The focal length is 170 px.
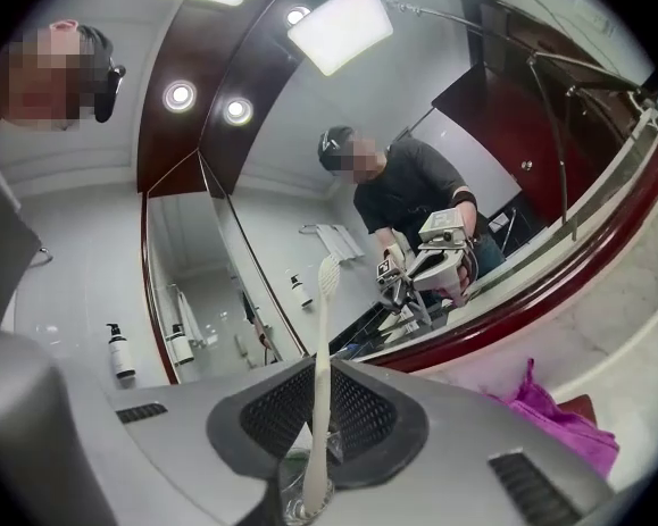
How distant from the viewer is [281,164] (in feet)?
4.188

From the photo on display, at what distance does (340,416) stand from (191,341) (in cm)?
129.9

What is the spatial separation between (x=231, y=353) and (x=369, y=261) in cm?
161.8

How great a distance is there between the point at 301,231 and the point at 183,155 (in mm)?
885

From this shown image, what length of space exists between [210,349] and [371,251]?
182.0 cm

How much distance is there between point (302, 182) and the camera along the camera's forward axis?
1598 millimetres

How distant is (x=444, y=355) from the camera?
14.8 cm

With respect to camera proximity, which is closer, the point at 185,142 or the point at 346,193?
the point at 185,142

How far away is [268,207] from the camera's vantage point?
120.3cm

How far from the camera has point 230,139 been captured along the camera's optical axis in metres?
0.702

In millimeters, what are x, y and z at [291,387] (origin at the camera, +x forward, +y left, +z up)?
(75, 19, -65)

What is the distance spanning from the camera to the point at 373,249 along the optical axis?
5.597 ft

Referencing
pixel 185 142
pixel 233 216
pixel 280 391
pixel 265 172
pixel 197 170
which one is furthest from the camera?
pixel 265 172

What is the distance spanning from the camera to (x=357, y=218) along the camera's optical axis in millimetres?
1749

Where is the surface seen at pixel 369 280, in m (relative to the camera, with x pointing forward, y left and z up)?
(1.477, -0.360, -0.149)

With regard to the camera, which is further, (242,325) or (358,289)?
(242,325)

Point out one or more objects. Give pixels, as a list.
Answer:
- glass [297, 504]
- toothbrush [322, 350]

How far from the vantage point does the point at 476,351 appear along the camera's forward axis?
0.416 ft
